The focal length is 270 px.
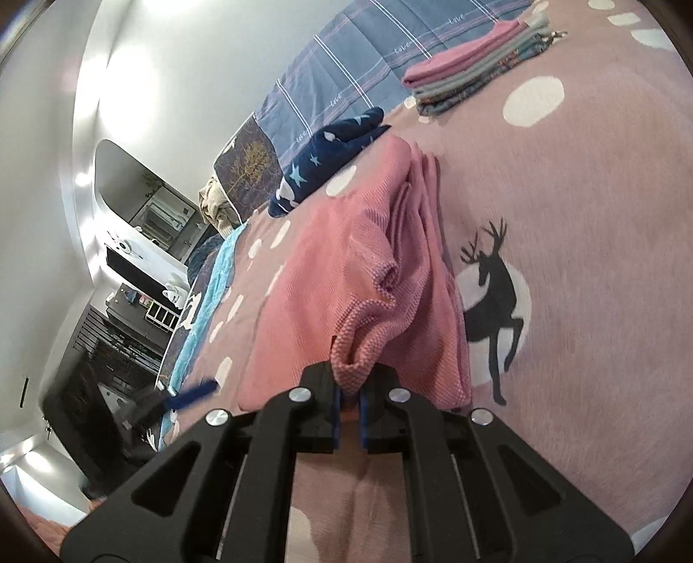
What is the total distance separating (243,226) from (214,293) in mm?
276

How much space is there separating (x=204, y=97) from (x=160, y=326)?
3.876m

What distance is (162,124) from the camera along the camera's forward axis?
1.315 meters

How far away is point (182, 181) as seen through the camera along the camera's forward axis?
170.8cm

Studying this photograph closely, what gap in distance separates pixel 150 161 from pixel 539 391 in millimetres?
2482

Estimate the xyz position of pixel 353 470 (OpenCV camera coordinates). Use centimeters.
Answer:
(0.4, 11.0, 12.7)

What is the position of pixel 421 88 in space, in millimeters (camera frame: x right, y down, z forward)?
(91, -234, 252)

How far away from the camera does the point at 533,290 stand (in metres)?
0.108

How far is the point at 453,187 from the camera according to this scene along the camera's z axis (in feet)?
0.643

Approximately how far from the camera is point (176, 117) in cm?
126.9

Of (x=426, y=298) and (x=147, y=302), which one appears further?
(x=147, y=302)

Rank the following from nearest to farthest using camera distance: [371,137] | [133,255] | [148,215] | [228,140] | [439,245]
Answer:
1. [439,245]
2. [371,137]
3. [228,140]
4. [133,255]
5. [148,215]

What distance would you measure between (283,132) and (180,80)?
0.903 metres

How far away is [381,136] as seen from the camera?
453mm

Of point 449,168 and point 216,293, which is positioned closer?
point 449,168

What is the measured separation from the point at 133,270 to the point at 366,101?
4195 millimetres

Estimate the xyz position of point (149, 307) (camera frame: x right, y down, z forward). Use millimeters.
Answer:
(-3366, 470, 3636)

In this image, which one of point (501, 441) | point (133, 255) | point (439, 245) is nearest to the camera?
point (501, 441)

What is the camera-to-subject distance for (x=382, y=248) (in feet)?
0.483

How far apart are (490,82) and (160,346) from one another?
498.2 cm

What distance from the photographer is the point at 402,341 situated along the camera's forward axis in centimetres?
13.6

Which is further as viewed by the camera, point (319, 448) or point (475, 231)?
point (475, 231)

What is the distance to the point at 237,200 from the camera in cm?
143.5
